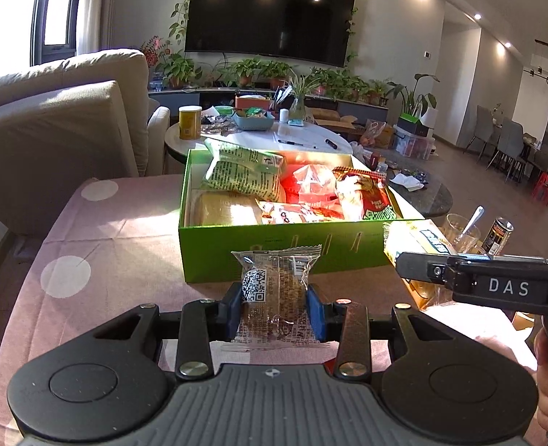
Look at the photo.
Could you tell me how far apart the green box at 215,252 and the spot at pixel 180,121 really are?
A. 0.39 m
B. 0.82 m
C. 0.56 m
B
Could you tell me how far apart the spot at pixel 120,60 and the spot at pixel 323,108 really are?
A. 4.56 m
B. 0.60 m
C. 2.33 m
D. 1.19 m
C
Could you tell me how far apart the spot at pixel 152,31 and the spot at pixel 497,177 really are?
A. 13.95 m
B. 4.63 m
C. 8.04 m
B
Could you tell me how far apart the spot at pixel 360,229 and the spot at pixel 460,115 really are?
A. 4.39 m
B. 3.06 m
A
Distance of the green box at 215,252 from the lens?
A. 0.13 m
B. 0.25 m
B
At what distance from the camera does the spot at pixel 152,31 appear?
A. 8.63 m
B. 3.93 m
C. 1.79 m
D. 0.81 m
C
